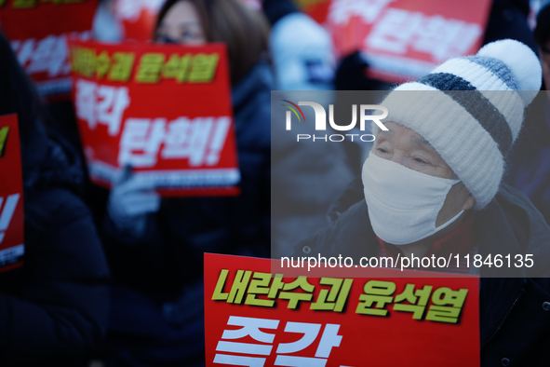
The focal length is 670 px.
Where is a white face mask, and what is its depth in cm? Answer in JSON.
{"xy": [403, 200], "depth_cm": 91.4}
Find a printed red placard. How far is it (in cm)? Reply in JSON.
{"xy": [157, 115], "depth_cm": 165.8}
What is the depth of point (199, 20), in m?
1.92
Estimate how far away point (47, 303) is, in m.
1.32
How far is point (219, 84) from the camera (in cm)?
160.4
